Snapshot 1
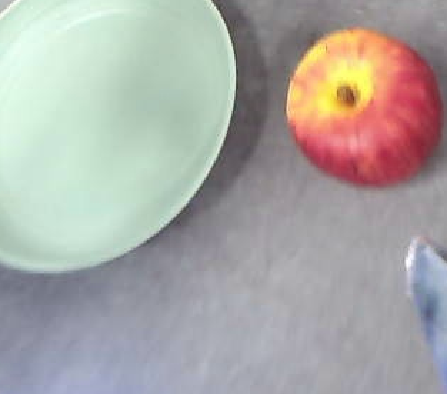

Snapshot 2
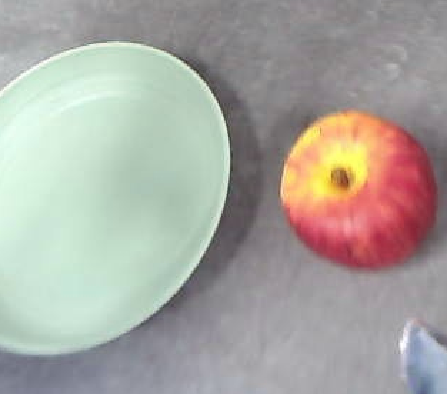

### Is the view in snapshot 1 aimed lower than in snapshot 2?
yes

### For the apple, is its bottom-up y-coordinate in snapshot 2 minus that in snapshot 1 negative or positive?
negative

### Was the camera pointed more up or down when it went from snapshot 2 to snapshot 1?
down

